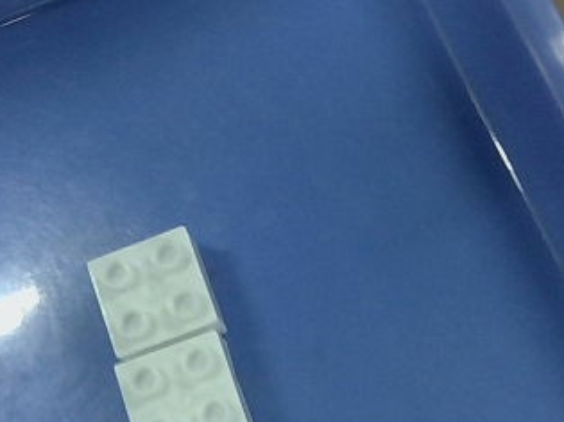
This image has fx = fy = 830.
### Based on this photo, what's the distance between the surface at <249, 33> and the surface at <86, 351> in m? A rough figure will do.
Estimated: 0.12 metres.

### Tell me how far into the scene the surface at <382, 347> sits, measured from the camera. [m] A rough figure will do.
That's 0.26 metres.

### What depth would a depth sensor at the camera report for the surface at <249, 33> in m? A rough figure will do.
Roughly 0.30 metres.

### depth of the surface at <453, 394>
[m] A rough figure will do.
Depth: 0.25 metres.

